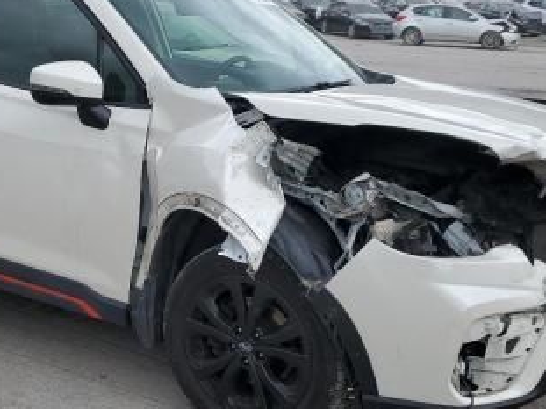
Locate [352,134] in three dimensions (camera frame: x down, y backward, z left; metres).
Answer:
(-0.27, -3.70, -0.30)

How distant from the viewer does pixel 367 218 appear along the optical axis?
3.40 m

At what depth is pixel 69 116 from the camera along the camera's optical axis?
386cm

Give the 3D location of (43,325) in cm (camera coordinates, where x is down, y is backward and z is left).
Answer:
(61, -477, 115)

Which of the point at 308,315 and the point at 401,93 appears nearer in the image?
the point at 308,315

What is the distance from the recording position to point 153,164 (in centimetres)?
367

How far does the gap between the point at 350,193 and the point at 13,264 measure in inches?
61.8

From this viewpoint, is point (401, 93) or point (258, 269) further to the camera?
point (401, 93)

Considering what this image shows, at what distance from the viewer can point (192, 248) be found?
3760mm

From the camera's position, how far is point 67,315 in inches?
194

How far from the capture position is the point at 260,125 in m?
3.64

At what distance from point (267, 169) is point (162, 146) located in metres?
0.44

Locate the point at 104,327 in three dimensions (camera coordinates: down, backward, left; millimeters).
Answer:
(619, -4815, 847)

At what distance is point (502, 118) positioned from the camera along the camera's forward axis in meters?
3.81

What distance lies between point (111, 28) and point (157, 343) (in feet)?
4.25

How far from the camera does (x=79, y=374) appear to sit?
4.23 m

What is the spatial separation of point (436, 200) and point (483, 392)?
0.69 metres

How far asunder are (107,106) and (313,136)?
83 centimetres

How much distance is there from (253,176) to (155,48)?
2.63ft

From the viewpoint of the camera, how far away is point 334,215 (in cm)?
341
